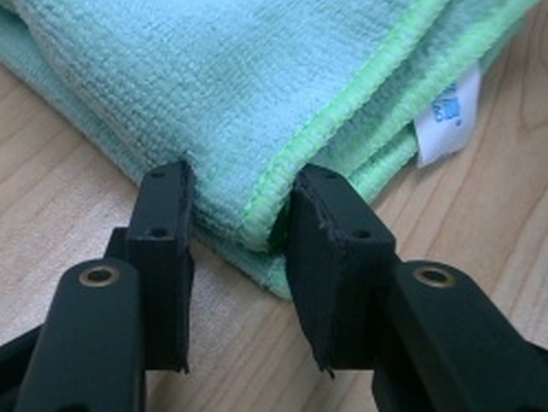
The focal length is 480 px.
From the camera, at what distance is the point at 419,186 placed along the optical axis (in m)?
0.13

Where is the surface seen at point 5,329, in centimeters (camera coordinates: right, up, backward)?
(-5.6, -2.6, -9.3)

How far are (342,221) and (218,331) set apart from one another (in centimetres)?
4.2

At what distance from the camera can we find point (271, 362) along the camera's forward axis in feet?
0.34

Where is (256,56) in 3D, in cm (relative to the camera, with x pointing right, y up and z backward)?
(-0.4, 3.2, -10.4)

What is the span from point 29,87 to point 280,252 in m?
0.08

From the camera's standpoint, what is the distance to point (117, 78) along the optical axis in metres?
0.09

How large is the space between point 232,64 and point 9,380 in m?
0.07

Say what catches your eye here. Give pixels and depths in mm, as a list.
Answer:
- brighter green stitched hem (357, 98): 103 mm

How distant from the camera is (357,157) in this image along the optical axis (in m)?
0.11

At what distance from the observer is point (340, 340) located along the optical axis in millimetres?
78

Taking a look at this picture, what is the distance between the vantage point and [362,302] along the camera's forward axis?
0.08 metres

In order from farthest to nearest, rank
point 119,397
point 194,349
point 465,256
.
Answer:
point 465,256
point 194,349
point 119,397

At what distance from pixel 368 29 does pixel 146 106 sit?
0.05 metres

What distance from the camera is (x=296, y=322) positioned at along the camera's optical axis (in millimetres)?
108

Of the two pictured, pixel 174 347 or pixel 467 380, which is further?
pixel 174 347

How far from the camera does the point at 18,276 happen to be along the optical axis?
0.10m

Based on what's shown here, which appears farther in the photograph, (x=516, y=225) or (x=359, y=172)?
(x=516, y=225)
